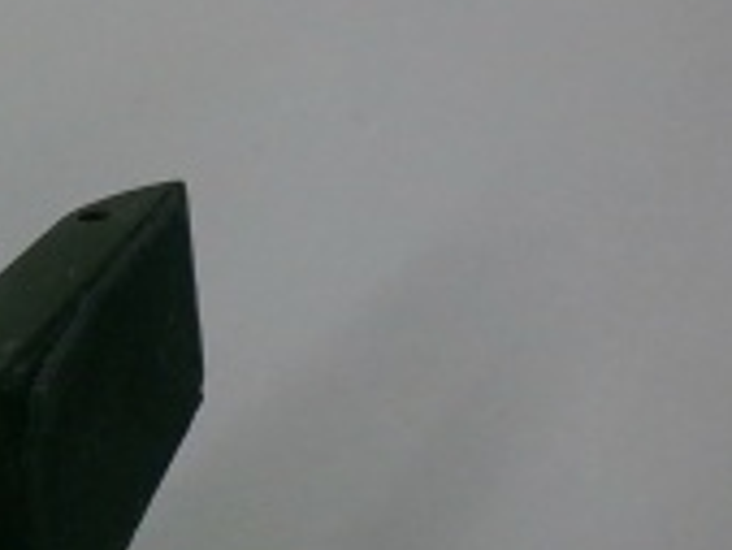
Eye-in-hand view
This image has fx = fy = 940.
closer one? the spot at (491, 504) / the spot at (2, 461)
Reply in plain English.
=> That's the spot at (2, 461).
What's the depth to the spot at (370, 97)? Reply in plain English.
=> 8.9 inches.
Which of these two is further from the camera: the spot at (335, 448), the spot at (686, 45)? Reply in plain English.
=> The spot at (686, 45) lies farther out.
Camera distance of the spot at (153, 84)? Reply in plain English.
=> 8.8 inches, roughly.
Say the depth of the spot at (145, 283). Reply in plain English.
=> I'd say 3.5 inches.
